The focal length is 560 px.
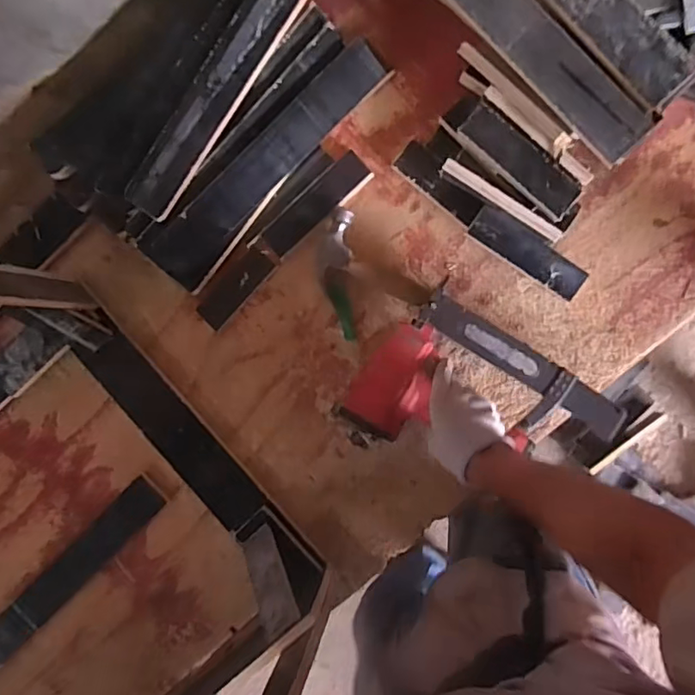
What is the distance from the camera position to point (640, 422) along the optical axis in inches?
52.79

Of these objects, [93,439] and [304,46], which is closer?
[304,46]

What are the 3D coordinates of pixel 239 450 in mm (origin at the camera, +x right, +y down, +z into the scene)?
(-163, 155, 838)

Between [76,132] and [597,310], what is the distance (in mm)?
759

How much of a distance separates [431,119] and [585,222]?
0.261 metres

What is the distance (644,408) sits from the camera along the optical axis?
4.463 ft

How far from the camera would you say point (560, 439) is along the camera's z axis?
140.1 cm

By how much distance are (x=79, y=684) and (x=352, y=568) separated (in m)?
0.485

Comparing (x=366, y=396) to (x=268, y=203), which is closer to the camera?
(x=366, y=396)

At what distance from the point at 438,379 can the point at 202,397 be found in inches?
14.28

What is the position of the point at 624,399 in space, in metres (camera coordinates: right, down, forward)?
(0.686, 0.129, 1.375)

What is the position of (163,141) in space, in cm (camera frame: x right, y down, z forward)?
(-25.0, -28.0, 75.6)

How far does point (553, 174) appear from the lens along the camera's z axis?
27.77 inches

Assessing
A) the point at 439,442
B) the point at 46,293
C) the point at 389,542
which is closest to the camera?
the point at 439,442

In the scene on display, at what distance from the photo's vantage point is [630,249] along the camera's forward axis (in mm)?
770

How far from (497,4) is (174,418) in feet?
2.313

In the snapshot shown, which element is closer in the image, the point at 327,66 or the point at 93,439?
the point at 327,66

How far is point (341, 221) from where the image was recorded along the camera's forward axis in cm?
79.3

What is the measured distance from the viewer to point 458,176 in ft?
2.375

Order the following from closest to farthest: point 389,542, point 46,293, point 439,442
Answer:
point 439,442 → point 46,293 → point 389,542

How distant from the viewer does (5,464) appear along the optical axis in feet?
2.885

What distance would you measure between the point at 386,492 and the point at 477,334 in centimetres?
26.9

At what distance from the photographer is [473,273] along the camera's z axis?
792 mm
